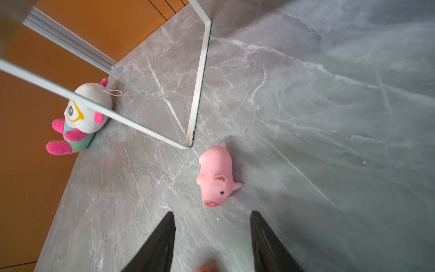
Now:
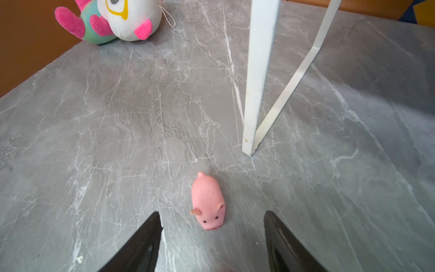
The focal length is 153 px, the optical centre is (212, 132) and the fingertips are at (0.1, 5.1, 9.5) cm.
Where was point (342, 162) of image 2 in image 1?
[257, 94]
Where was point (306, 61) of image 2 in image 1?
[205, 38]
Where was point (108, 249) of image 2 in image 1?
out of view
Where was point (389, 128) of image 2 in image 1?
[283, 31]
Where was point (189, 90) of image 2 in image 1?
[141, 132]
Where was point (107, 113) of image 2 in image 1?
[101, 192]
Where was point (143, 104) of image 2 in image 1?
[119, 166]
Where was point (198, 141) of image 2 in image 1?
[156, 165]
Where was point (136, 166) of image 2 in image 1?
[125, 218]
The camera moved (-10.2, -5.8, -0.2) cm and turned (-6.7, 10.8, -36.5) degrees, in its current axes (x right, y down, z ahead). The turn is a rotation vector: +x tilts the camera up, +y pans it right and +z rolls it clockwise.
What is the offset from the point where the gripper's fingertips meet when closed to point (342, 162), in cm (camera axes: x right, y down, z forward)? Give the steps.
Match in image 1: (257, 94)
Lens distortion: small
With the camera's turn undone = (257, 94) rotated by (6.7, -10.8, 36.5) degrees = (248, 103)
Parallax in x = 248 - 342 = -94 px
Pixels from centre = 248 - 212 = 36 px
Depth = (focal length × move right - pixels from centre × move ahead) / parallax = (153 × (-10.2) - 36 × (-0.2)) / (-94) = (-1560.6 - (-7.2)) / (-94) = -1553.4 / (-94) = 16.5 cm
Right of the camera ≈ 14.1 cm
Down from the camera ≈ 3.0 cm
Offset = (right, down, depth) - fingertips = (14.1, 3.0, 16.5) - (0.1, 5.1, 9.5) = (14.0, -2.1, 7.0) cm
Would the fingertips close on that exact spot? no
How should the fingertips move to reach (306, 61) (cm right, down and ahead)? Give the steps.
Match in image 1: (205, 38)
Lens distortion: small, but non-square pixels can throw off triangulation
Depth by eye ≈ 23.1 cm
Right of the camera ≈ 14.3 cm
Down from the camera ≈ -10.1 cm
Offset = (right, down, depth) - fingertips = (14.3, -10.1, 23.1) - (0.1, 5.1, 9.5) = (14.2, -15.2, 13.6) cm
Would the fingertips close on that exact spot? no
